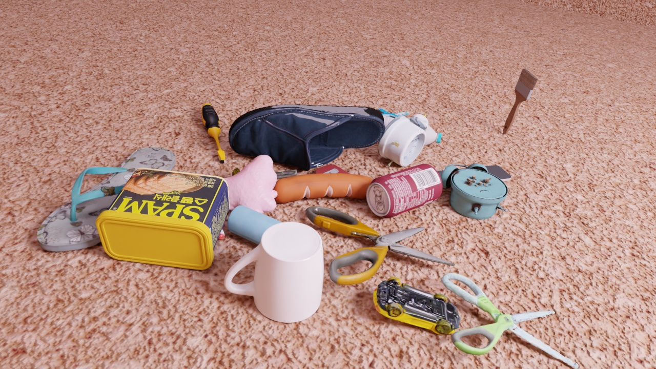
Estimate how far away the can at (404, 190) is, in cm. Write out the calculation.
Opposite edges: (367, 203), (440, 178)
Actual span parallel to the image plane ≈ 11.9 cm
Apparent span = √((440 - 367)² + (203 - 178)²) = 77 px
Focal length ≈ 470 px
Distance = focal length · actual span / apparent span = 470 · 11.9 / 77 = 72.6 cm
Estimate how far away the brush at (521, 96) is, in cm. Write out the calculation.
Opposite edges: (530, 73), (503, 133)
Actual span parallel to the image plane ≈ 13.6 cm
Apparent span = √((530 - 503)² + (133 - 73)²) = 66 px
Distance = focal length · actual span / apparent span = 470 · 13.6 / 66 = 96.8 cm
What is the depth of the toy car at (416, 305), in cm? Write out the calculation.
Opposite edges: (374, 291), (459, 323)
Actual span parallel to the image plane ≈ 10.6 cm
Apparent span = √((459 - 374)² + (323 - 291)²) = 91 px
Distance = focal length · actual span / apparent span = 470 · 10.6 / 91 = 54.7 cm
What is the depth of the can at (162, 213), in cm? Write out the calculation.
Opposite edges: (96, 219), (225, 219)
Actual span parallel to the image plane ≈ 16.4 cm
Apparent span = 225 - 96 = 129 px
Distance = focal length · actual span / apparent span = 470 · 16.4 / 129 = 59.8 cm
